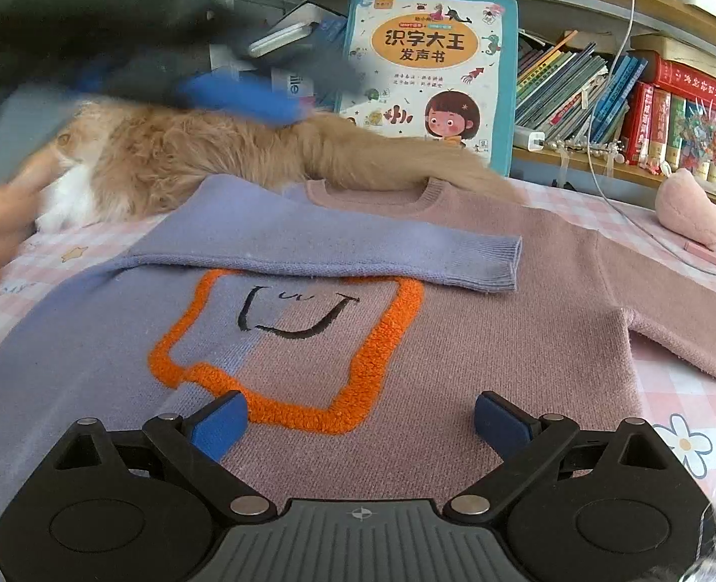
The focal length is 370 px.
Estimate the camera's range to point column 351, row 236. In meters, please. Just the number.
0.280

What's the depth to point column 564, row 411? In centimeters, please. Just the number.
14.2

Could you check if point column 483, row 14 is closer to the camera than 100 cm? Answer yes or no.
Yes.

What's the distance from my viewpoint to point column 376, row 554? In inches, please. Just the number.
1.7

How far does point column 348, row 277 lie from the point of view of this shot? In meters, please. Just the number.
0.237

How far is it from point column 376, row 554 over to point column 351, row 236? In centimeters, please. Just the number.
24.9

